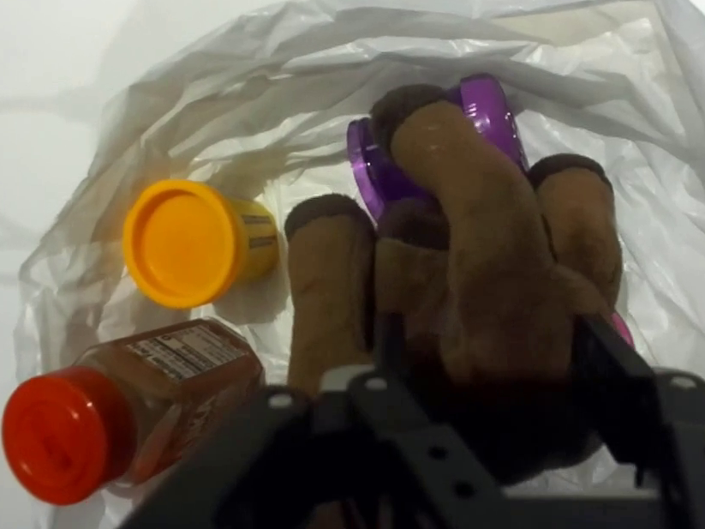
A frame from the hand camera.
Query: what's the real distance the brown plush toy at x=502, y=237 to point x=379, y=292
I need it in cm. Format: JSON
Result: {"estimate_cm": 4.4}
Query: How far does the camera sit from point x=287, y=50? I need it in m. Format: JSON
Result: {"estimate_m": 0.213}
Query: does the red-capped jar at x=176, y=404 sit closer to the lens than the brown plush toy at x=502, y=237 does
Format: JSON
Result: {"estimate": false}
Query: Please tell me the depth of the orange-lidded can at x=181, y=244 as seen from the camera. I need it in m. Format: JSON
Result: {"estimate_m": 0.252}
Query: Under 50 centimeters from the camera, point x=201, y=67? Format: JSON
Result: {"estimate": true}
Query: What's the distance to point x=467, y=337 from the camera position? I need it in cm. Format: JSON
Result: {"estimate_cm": 16.2}
